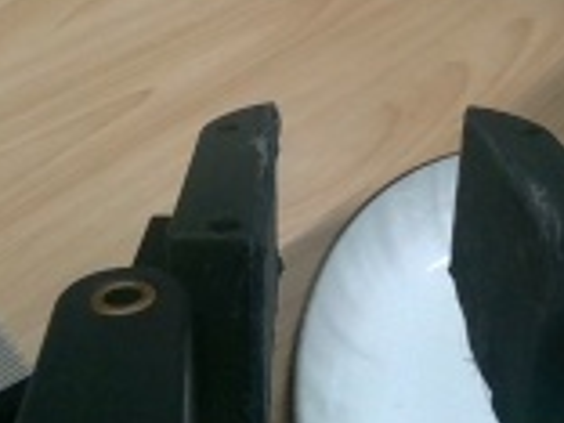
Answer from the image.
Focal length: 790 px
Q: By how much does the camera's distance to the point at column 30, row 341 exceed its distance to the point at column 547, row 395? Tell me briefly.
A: The gap is 15.3 cm.
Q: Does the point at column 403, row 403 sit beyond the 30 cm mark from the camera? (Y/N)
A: N.
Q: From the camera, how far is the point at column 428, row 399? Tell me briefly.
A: It's about 22.7 cm away.
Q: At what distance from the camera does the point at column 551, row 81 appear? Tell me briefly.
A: The point at column 551, row 81 sits about 32.9 cm away.
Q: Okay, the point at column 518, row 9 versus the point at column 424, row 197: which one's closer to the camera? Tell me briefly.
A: The point at column 424, row 197 sits closer.
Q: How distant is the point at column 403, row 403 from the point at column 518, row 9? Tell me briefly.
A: They're about 20.9 cm apart.
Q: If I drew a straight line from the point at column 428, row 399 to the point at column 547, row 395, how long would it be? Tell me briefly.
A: Close to 15.1 cm.
